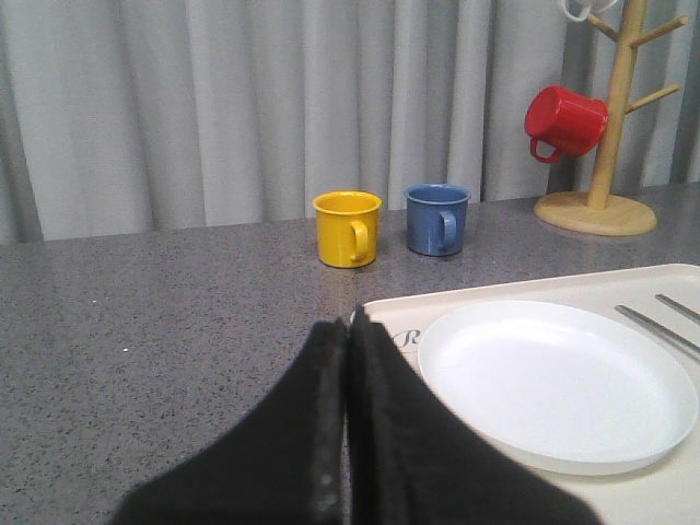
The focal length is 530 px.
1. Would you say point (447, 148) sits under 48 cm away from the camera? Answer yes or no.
No
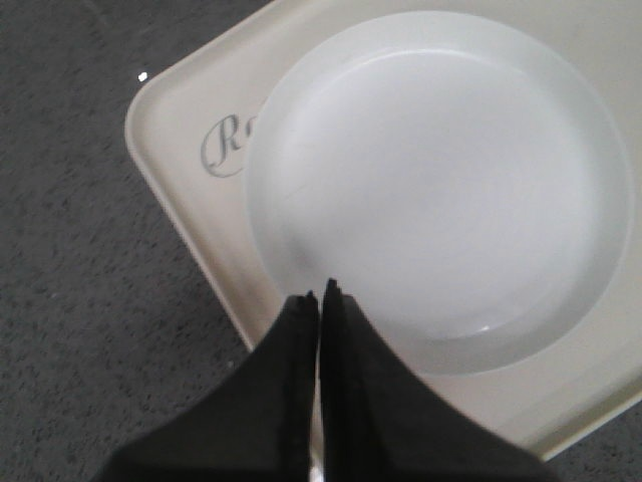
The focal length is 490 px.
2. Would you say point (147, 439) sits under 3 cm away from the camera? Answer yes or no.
No
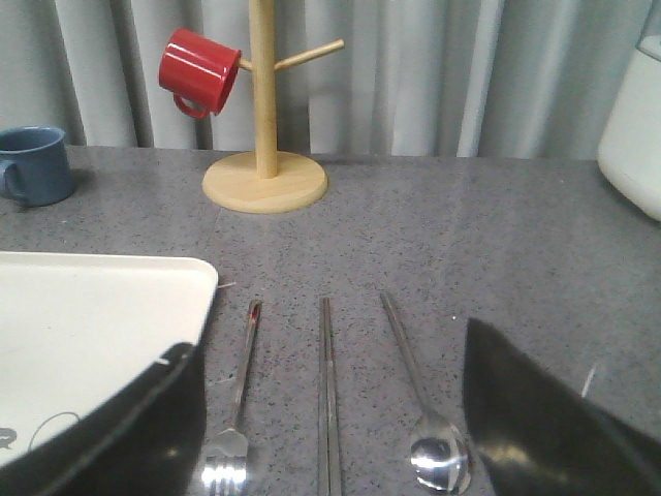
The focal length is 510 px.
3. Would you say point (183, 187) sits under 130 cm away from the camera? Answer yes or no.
Yes
